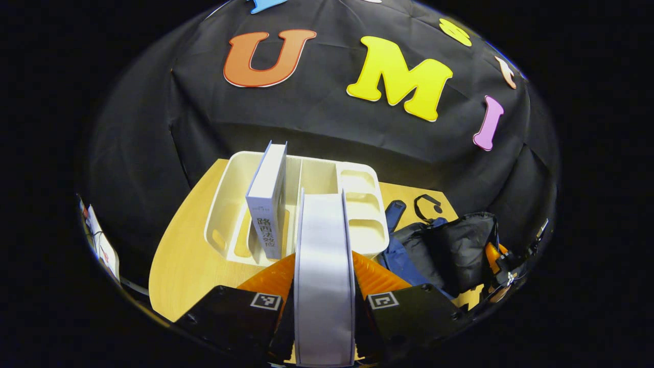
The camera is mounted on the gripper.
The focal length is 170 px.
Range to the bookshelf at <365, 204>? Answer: About 33.9 centimeters
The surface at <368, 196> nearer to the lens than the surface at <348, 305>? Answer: No
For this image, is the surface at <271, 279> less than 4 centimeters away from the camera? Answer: No
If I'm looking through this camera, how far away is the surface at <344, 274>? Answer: About 9.9 centimeters
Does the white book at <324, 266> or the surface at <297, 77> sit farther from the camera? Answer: The surface at <297, 77>
